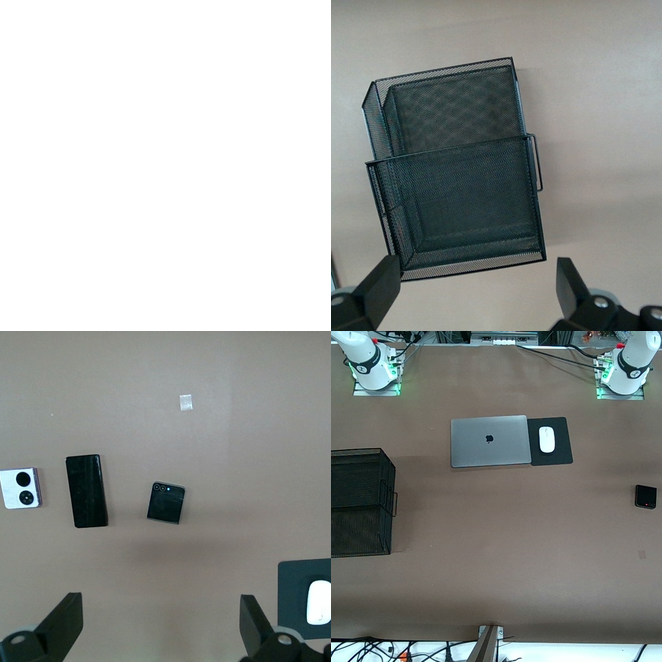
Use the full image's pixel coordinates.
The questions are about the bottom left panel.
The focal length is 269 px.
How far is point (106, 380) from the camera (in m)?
0.543
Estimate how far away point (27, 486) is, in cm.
56.9
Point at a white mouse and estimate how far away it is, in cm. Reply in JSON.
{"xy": [320, 602], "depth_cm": 61.1}
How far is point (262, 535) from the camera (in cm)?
59.8
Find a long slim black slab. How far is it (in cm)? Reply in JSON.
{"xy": [87, 491], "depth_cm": 57.2}
